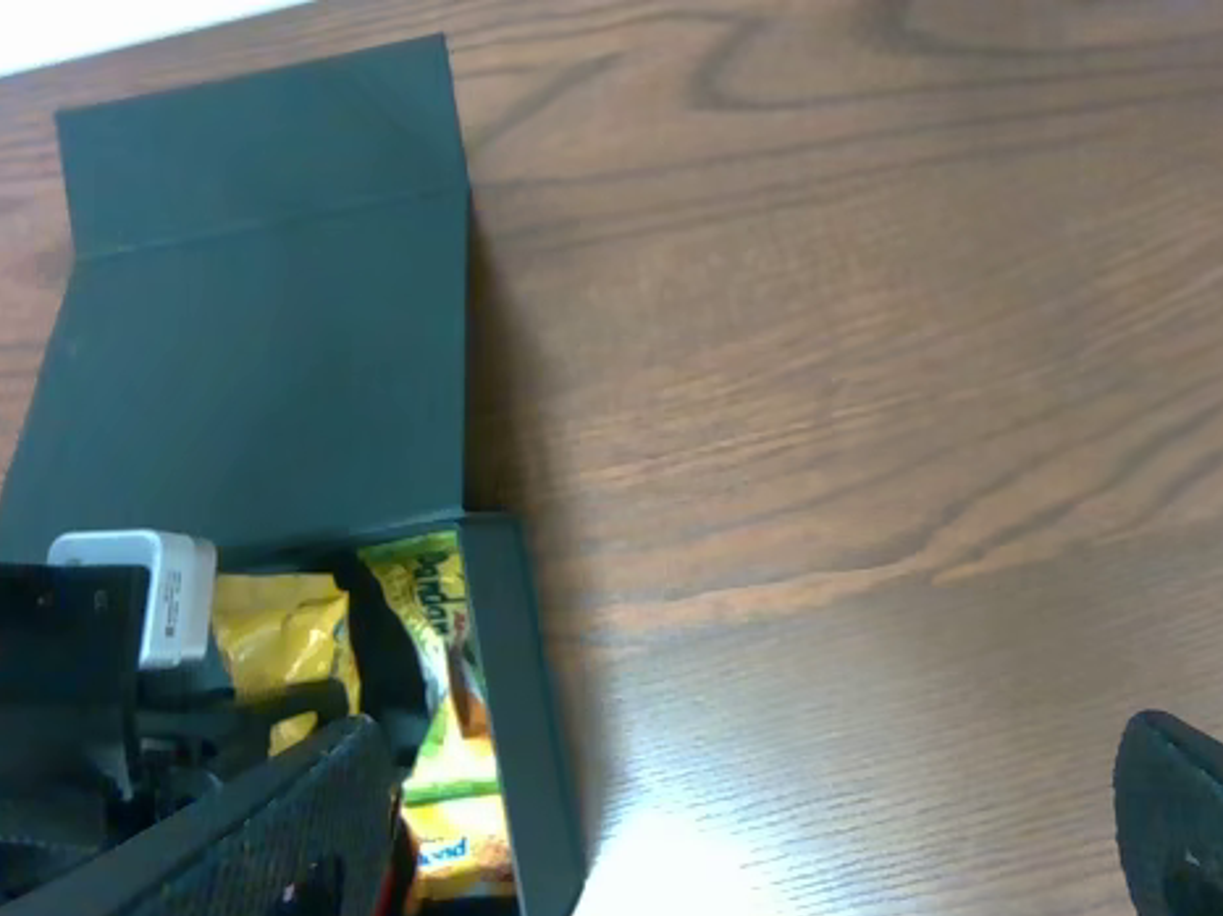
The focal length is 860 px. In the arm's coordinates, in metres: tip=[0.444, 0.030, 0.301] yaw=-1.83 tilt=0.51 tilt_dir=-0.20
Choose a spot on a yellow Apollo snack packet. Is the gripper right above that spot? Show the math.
Yellow Apollo snack packet: at (279, 612)
Where the gripper would land: (762, 595)
Offset right in the image ≈ -0.185 m
Offset up in the image ≈ -0.004 m
Image right, in the arm's axes = (cos(yaw), sin(yaw)) = (cos(-1.83), sin(-1.83)) = (-0.256, -0.967)
Image up, in the arm's axes = (-sin(yaw), cos(yaw)) = (0.967, -0.256)
Move = offset right × image right + offset up × image up = -0.185 × (-0.256, -0.967) + (-0.004) × (0.967, -0.256) = (0.043, 0.180) m
Target = tip + move = (0.444, 0.030) + (0.043, 0.180) = (0.487, 0.210) m
Distance to move = √(0.043² + 0.180²) = 0.185 m
Lined up (within 0.02 m)? 0.185 ≥ 0.02, so no
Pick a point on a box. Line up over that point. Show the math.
Box: at (250, 410)
Where the gripper would land: (762, 595)
Offset right in the image ≈ -0.219 m
Offset up in the image ≈ 0.078 m
Image right, in the arm's axes = (cos(yaw), sin(yaw)) = (cos(-1.83), sin(-1.83)) = (-0.256, -0.967)
Image up, in the arm's axes = (-sin(yaw), cos(yaw)) = (0.967, -0.256)
Move = offset right × image right + offset up × image up = -0.219 × (-0.256, -0.967) + 0.078 × (0.967, -0.256) = (0.131, 0.192) m
Target = tip + move = (0.444, 0.030) + (0.131, 0.192) = (0.575, 0.222) m
Distance to move = √(0.131² + 0.192²) = 0.232 m
Lined up before the move (within 0.02 m)? 0.232 ≥ 0.02, so no
